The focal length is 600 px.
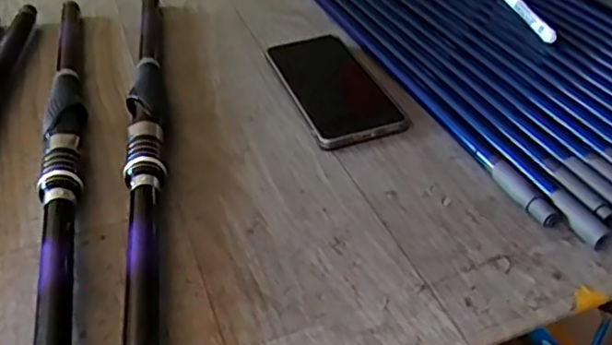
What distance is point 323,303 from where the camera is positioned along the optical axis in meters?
0.353

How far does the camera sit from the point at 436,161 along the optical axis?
1.484 feet

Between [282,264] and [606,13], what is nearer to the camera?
[282,264]

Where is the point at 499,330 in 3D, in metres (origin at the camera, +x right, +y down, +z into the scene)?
(0.108, 0.088, 0.334)

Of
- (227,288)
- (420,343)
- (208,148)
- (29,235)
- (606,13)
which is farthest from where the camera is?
(606,13)

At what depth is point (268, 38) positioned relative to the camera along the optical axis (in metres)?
0.622

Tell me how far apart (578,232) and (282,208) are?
0.638 feet

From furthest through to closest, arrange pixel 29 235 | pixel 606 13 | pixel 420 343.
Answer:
pixel 606 13 > pixel 29 235 > pixel 420 343

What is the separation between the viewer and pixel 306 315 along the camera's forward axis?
13.65 inches

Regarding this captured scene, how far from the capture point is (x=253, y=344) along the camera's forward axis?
33.3 centimetres

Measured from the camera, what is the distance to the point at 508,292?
35.2cm

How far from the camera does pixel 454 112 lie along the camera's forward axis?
48.2cm

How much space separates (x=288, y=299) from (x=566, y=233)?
0.183 m

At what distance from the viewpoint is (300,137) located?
482 millimetres

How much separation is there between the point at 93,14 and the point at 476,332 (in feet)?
1.864

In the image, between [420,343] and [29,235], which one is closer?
[420,343]

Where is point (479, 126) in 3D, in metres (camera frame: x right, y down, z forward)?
(0.135, -0.035, 0.465)

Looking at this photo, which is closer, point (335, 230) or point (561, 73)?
point (335, 230)

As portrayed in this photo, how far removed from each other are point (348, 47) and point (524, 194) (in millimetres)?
248

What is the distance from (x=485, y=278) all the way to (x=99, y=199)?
27.6 centimetres

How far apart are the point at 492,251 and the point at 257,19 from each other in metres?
0.399

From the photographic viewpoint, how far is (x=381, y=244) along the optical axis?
0.387m

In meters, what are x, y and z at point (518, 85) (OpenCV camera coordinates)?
(0.180, -0.074, 0.506)
